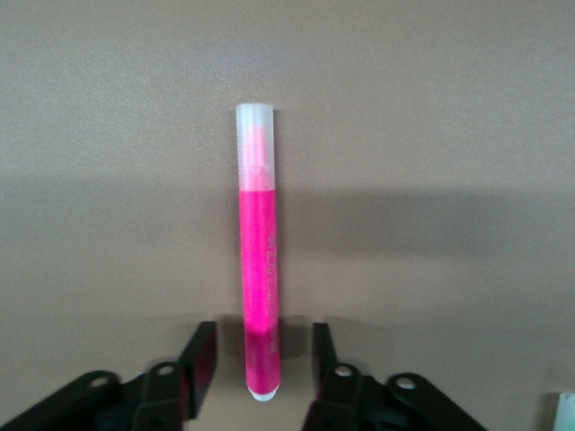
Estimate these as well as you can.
Distance of the magenta pen from the lens in inches?
5.8
From end to end, how long is the magenta pen in inches?
5.1
Measure the width of the magenta pen from the image. I need it in inches.
0.6
